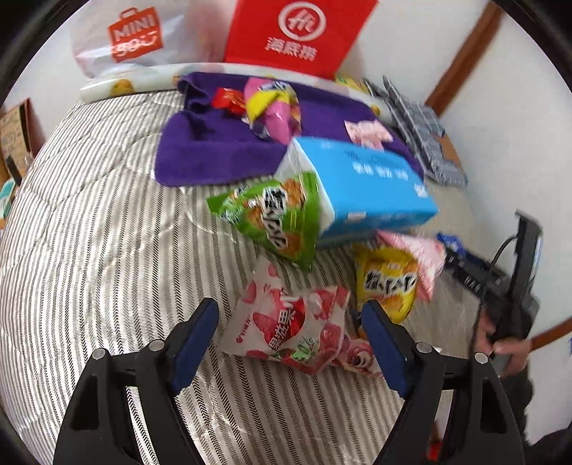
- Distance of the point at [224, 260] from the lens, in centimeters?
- 15.7 centimeters
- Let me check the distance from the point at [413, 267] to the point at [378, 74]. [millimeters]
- 639 millimeters
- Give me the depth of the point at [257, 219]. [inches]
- 6.1 inches
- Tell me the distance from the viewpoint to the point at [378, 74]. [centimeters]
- 46.7 centimeters
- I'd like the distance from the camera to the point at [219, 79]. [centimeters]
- 25.5 centimeters
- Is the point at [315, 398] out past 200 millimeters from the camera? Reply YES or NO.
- NO
